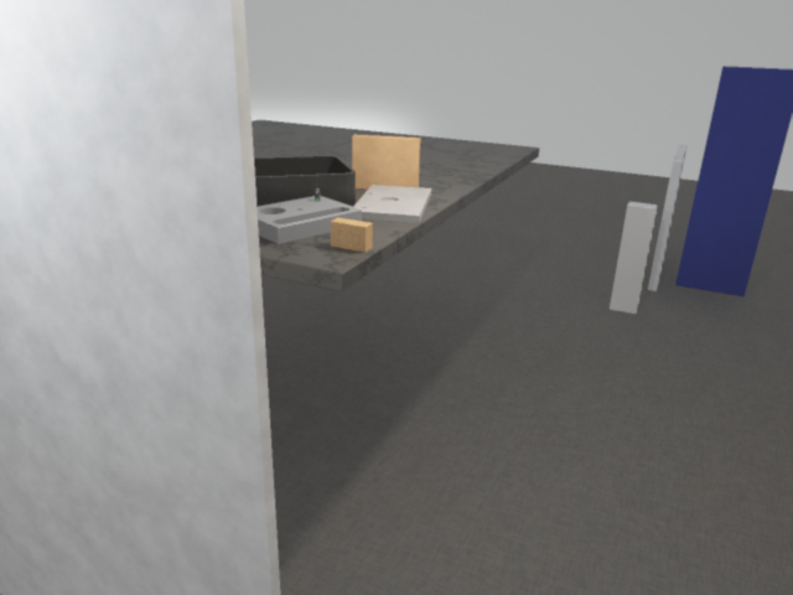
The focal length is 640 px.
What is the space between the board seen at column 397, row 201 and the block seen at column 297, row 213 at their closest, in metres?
0.011 m
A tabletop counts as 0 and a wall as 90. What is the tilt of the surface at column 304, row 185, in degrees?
90 deg
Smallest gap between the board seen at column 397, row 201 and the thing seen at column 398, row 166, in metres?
0.015 m
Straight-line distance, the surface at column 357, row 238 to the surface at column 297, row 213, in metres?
0.153 m
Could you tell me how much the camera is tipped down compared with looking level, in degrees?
23 deg
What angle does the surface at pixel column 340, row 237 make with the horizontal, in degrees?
90 deg
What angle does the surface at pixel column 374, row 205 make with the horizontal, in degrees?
0 deg
